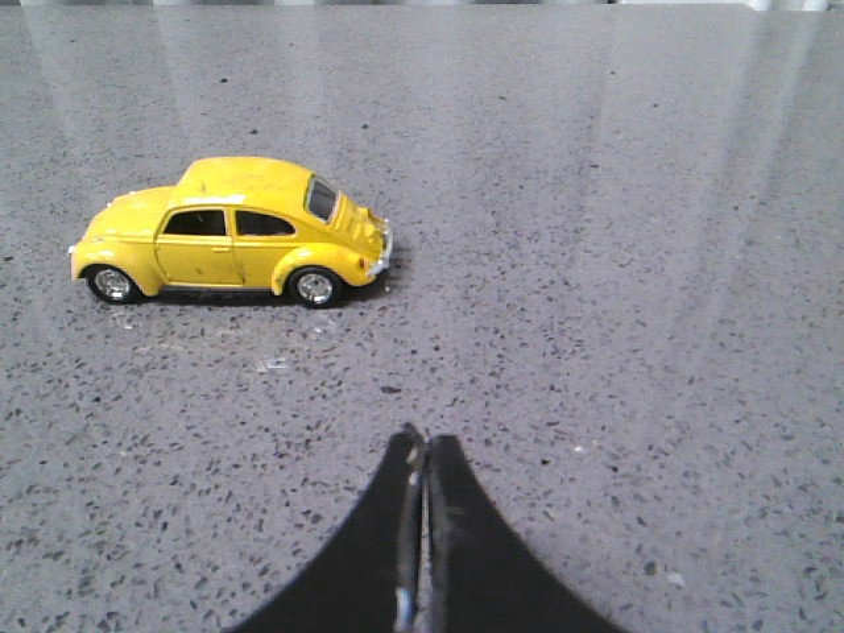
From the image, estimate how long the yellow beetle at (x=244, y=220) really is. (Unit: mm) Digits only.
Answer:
107
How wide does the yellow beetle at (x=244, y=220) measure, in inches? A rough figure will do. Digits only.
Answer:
2
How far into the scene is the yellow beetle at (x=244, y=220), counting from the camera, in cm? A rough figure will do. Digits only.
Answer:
22
